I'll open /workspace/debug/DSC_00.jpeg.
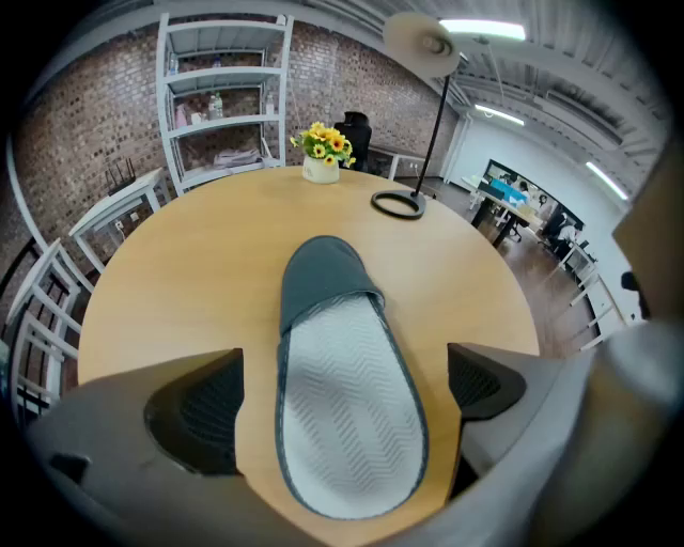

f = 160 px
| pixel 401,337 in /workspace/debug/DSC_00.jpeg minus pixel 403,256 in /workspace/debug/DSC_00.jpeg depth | -98 millimetres |
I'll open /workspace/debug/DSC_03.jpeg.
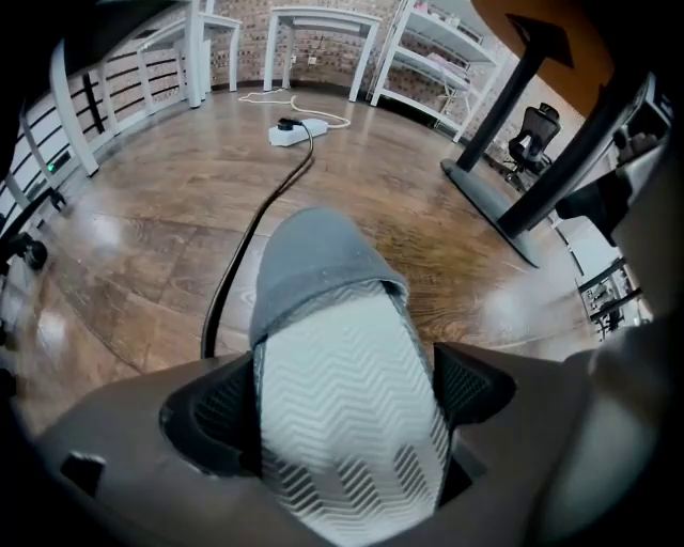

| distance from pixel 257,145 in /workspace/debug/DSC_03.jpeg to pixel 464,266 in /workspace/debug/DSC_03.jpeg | 506 millimetres |
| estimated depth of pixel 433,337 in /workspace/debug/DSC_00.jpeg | 185 millimetres |
